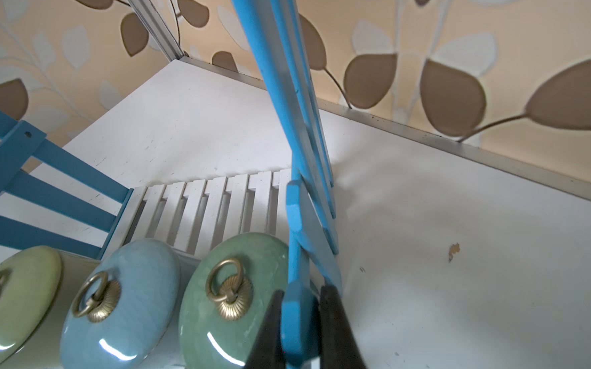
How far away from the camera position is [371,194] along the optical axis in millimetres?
263

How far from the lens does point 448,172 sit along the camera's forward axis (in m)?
0.254

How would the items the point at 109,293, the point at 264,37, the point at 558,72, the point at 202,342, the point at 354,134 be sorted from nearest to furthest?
the point at 264,37
the point at 202,342
the point at 109,293
the point at 558,72
the point at 354,134

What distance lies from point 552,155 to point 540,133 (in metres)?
0.029

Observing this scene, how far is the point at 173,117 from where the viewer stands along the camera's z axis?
43.7 centimetres

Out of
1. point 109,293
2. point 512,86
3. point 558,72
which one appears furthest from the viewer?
point 512,86

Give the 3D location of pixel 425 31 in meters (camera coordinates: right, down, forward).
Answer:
(0.128, -0.141, 0.213)

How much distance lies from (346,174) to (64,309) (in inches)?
10.89

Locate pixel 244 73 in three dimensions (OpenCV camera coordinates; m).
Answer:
(-0.100, -0.206, 0.438)

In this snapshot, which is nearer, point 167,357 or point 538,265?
point 167,357

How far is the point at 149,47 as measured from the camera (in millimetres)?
559

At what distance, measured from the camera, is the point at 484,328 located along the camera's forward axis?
7.21 inches

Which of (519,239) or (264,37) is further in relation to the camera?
(519,239)

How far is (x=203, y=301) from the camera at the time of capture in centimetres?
13.5

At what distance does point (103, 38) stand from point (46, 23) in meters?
0.084

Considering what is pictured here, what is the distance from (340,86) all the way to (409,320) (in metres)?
0.278

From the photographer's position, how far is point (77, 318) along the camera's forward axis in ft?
0.486

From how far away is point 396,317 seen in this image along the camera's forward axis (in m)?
0.201

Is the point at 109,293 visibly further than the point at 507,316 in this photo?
No

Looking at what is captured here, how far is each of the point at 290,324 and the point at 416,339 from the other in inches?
7.09

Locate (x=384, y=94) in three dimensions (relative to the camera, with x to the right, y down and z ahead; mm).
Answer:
(119, -112, 291)

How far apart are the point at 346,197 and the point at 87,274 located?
253 millimetres

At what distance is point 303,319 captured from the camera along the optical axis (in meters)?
0.071
